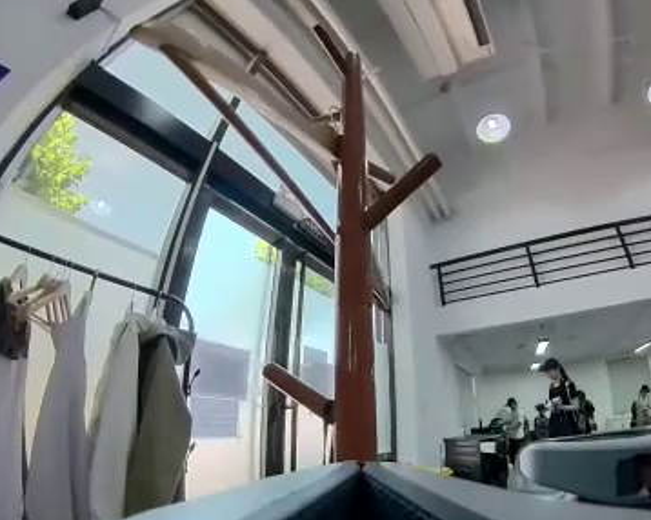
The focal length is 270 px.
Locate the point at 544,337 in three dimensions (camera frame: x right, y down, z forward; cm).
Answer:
(387.4, 117.4, 383.9)

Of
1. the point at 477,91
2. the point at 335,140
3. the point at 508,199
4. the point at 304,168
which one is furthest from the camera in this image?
the point at 508,199

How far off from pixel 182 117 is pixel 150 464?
1947 mm

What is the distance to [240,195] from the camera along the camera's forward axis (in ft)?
6.301

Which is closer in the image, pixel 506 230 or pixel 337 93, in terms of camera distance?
pixel 337 93

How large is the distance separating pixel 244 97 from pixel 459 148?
564.2 cm

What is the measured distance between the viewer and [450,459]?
2.218 meters

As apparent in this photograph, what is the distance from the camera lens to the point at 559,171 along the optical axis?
4045mm

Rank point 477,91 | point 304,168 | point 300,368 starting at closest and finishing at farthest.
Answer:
point 300,368 → point 304,168 → point 477,91

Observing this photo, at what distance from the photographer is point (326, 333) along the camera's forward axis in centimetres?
223.2

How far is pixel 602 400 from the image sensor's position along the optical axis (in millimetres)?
3367

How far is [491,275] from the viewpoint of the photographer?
13.031 ft

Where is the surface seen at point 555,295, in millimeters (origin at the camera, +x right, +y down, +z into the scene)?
(3307, 335, 3193)

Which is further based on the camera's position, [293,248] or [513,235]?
[513,235]

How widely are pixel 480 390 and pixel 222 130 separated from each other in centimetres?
617.2

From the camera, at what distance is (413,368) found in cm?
290.1

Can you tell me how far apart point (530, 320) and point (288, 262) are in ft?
11.510

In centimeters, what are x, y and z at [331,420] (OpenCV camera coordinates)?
(0.3, 11.5, 17.5)

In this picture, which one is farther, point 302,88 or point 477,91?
point 477,91

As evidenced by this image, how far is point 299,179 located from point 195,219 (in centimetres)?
133.4

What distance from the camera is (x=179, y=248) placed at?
1398 millimetres

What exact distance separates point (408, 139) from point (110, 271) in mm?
3973

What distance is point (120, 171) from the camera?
1.370 metres
